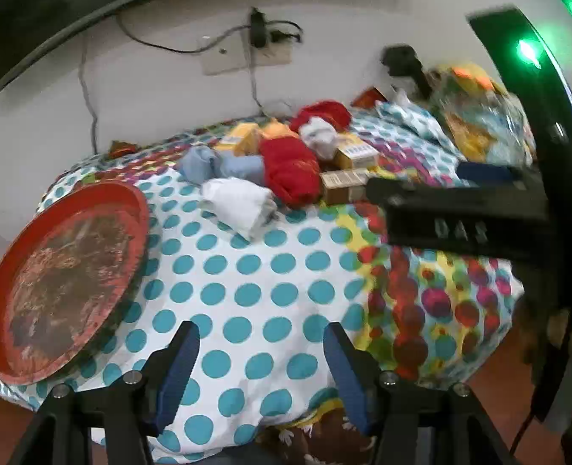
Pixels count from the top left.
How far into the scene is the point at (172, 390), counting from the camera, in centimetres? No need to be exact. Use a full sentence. The point at (172, 390) is at a depth of 7 centimetres.
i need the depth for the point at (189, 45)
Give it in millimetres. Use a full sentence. The estimated depth of the point at (189, 45) from the camera is 378 millimetres.
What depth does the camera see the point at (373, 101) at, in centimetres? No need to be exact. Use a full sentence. The z-distance from the camera to the point at (373, 101) is 52 centimetres.
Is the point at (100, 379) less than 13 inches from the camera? Yes
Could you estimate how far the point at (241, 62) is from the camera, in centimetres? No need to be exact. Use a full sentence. The camera sees the point at (241, 62) at a depth of 43 centimetres.
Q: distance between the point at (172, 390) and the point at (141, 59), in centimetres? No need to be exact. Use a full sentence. The real-world distance between the point at (172, 390) and the point at (141, 59) is approximately 55 centimetres.
